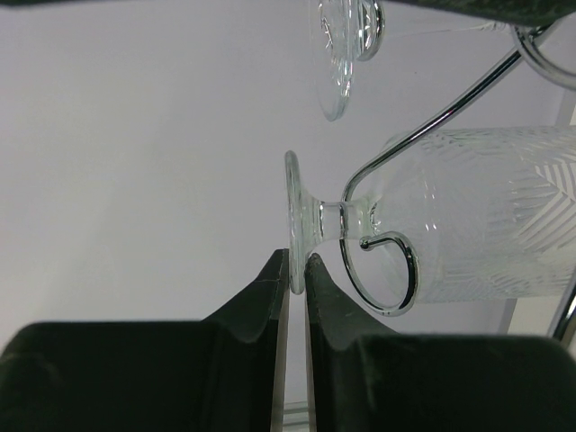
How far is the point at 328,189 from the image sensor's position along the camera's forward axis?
46.7cm

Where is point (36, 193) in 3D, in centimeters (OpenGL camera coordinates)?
(-31.7, 2.9, -43.0)

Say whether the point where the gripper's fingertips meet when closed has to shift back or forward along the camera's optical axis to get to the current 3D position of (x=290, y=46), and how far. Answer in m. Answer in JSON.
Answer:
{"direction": "forward", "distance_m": 0.243}

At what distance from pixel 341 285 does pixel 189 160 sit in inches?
11.20

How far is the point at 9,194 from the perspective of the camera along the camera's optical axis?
1.403 feet

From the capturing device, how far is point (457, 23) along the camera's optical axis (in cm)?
39.6

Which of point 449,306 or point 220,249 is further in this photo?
point 449,306

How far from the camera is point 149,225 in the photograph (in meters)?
0.46

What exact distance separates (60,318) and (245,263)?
0.28 meters

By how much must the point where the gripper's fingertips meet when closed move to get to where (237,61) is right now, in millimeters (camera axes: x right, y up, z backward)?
(-63, 194, -245)

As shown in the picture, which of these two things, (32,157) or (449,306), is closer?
(32,157)

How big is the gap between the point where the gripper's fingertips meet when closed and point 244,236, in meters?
0.34

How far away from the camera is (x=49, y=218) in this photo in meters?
0.44

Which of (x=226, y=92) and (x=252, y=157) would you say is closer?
(x=226, y=92)

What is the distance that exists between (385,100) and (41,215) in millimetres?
454

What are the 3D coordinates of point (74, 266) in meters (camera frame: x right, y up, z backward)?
(-0.296, -0.068, -0.473)

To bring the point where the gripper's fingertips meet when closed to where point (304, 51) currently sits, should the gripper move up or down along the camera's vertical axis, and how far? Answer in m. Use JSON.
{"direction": "up", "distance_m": 0.206}

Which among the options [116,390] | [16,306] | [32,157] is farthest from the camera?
[16,306]

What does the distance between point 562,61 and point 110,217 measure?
59.5 cm

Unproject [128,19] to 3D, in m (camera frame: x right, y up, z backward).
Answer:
(-0.174, 0.209, -0.369)

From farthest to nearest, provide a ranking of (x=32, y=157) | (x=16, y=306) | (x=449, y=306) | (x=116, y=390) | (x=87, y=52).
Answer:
(x=449, y=306) → (x=16, y=306) → (x=32, y=157) → (x=87, y=52) → (x=116, y=390)

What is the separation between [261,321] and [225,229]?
406 mm

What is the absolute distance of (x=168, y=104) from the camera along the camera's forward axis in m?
0.41

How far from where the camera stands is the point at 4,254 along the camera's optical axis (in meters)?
0.46

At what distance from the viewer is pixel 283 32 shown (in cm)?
38.6

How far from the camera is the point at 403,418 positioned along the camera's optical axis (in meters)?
0.03

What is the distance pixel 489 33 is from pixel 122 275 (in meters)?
0.56
